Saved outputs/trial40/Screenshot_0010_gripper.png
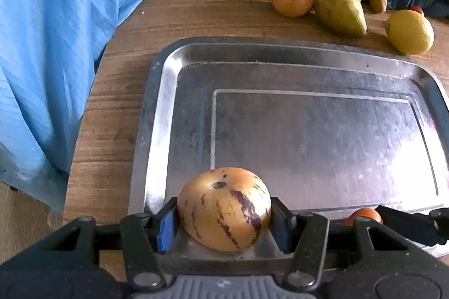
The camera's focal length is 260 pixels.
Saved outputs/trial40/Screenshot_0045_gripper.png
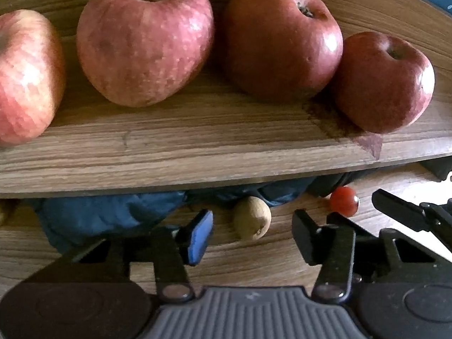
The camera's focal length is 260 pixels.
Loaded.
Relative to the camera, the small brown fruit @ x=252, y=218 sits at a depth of 166 mm.
